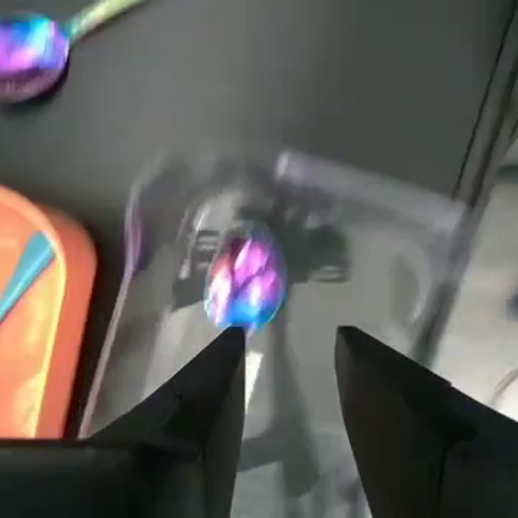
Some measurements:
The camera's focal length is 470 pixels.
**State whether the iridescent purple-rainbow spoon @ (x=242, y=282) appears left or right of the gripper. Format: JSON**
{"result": "left"}

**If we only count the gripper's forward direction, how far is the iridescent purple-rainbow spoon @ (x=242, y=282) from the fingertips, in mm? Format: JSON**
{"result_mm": 146}

